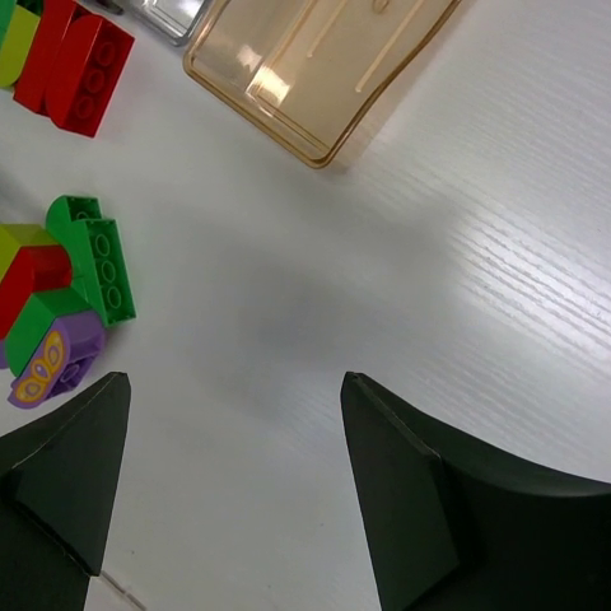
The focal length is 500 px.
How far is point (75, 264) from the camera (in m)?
0.288
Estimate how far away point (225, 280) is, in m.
0.291
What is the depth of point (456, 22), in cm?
23.2
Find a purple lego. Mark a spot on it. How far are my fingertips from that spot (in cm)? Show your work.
Where the fingertips would meet: pixel (234, 384), depth ~ 14.9 cm
Purple lego: pixel (71, 344), depth ~ 26.1 cm
Forward = object depth - fingertip depth = 26.1 - 14.9 = 11.2 cm
Right of the fingertips ~ -8.7 cm
Down from the fingertips ~ -0.5 cm
Straight-line distance = sqrt(forward**2 + right**2 + down**2) = sqrt(11.2**2 + (-8.7)**2 + (-0.5)**2) = 14.2 cm
